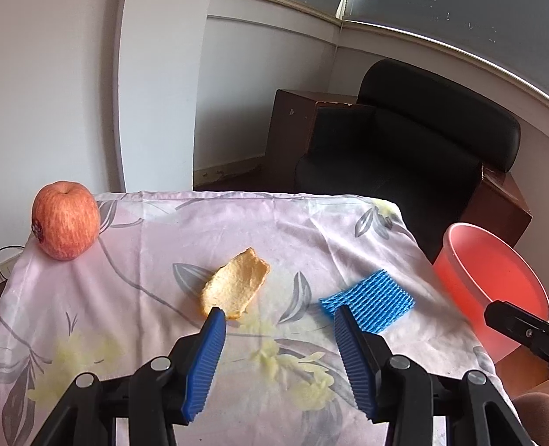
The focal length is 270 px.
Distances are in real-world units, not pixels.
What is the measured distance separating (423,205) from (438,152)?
35.2cm

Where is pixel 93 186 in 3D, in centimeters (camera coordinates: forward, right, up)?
(81.8, -65.8, 14.7)

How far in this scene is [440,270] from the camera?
0.304m

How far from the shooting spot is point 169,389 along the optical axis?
6.5 centimetres

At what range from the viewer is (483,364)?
188 mm

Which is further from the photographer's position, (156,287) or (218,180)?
(218,180)

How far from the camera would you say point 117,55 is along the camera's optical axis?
1.853 feet

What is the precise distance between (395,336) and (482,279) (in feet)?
0.998

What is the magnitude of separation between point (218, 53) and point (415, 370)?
125.5cm

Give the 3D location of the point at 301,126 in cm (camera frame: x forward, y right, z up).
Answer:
(87.5, 9.0, 33.0)

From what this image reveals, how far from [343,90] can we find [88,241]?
1676mm

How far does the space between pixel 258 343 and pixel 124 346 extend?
0.111 m

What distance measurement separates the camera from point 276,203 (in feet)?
1.140

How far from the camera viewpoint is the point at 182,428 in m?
0.133

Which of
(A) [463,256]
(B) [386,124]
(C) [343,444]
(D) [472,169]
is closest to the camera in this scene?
(C) [343,444]

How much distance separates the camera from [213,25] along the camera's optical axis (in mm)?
887

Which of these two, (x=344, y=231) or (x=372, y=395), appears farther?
(x=344, y=231)

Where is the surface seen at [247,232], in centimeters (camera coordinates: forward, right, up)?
(31.1, -3.1, -1.1)

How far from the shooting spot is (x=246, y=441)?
0.134 meters

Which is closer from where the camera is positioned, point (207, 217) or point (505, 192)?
point (207, 217)

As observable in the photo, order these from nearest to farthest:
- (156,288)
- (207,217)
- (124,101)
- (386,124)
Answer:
1. (156,288)
2. (207,217)
3. (124,101)
4. (386,124)

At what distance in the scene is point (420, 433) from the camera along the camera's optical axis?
0.042 m

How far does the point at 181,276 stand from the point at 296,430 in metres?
0.170
